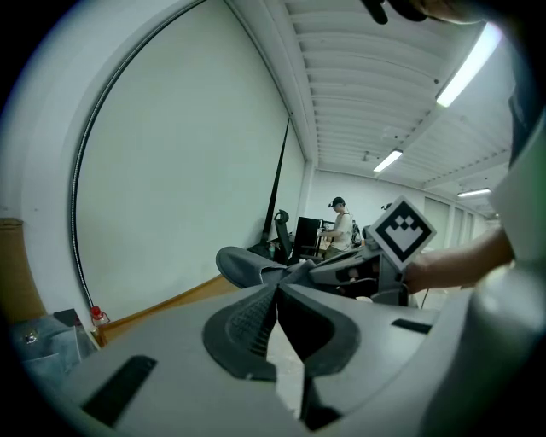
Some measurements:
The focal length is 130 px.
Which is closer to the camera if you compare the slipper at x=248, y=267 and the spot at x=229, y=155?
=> slipper at x=248, y=267
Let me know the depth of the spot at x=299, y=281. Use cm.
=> 21.2
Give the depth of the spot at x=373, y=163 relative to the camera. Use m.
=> 2.924
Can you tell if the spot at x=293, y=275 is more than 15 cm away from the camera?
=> Yes
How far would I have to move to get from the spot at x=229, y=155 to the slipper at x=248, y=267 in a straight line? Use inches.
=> 33.7
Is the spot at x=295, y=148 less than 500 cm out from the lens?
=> Yes
